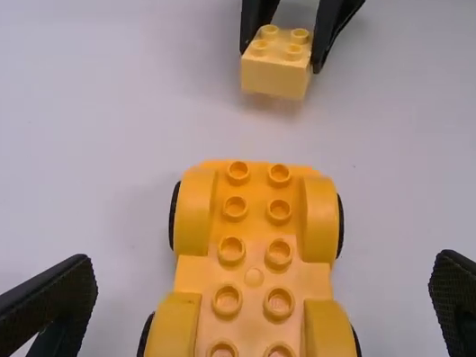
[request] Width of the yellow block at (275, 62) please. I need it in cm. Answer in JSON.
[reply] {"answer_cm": 3}
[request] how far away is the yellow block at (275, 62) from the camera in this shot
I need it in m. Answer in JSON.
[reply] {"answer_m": 0.17}
